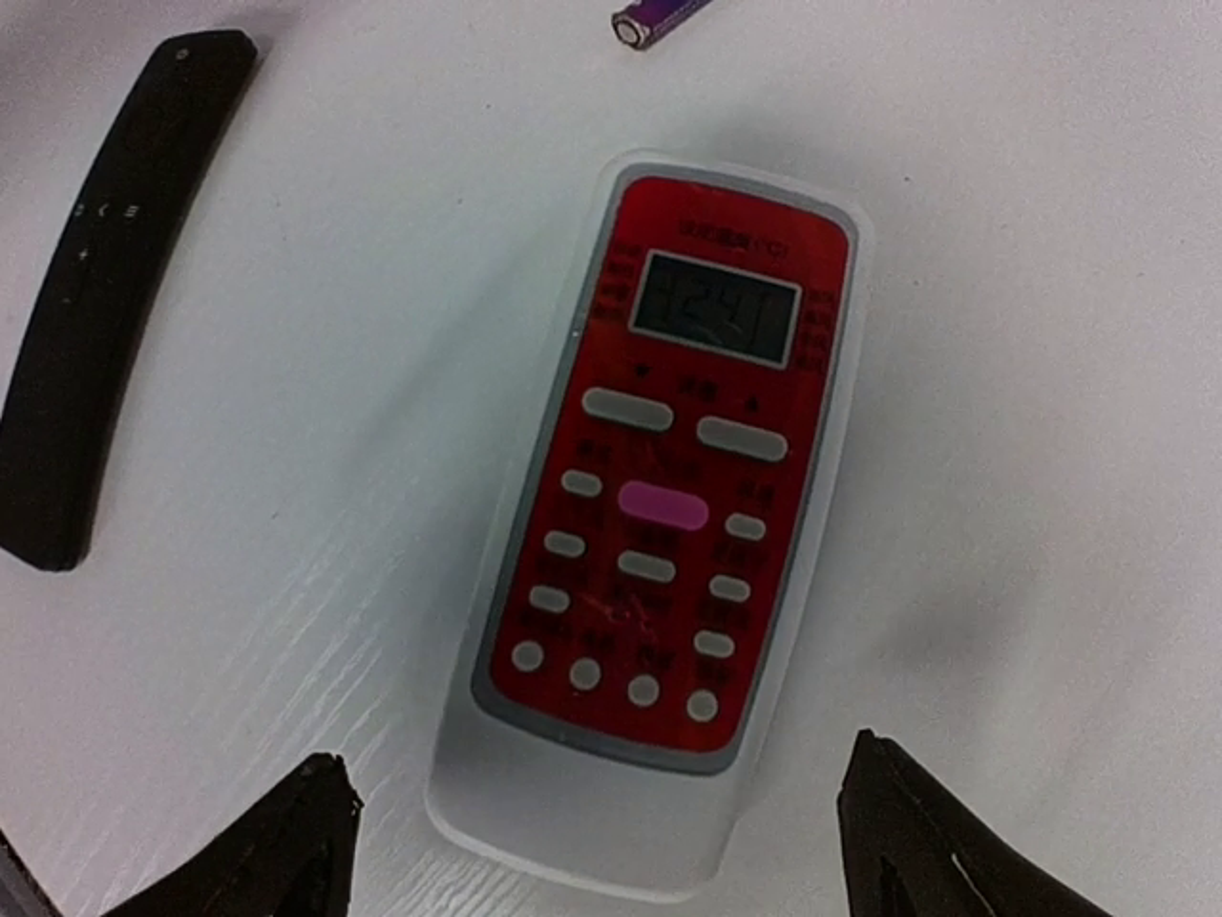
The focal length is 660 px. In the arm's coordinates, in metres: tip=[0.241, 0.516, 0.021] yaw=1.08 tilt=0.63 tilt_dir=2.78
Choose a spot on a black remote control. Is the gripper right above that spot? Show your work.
Black remote control: at (117, 243)
Going straight down, the gripper lands at: (596, 783)
Error right in the picture ≈ -0.119 m
Error up in the picture ≈ 0.112 m
Picture right, in the arm's axes = (cos(yaw), sin(yaw)) = (cos(1.08), sin(1.08)) = (0.471, 0.882)
Picture up, in the arm's axes = (-sin(yaw), cos(yaw)) = (-0.882, 0.471)
Move = error right × picture right + error up × picture up = -0.119 × (0.471, 0.882) + 0.112 × (-0.882, 0.471) = (-0.155, -0.052) m
New position = tip + move = (0.241, 0.516) + (-0.155, -0.052) = (0.086, 0.464) m
Length of the move = √((-0.155)² + (-0.052)²) = 0.163 m
Lined up (within 0.02 m)? 0.163 ≥ 0.02, so no
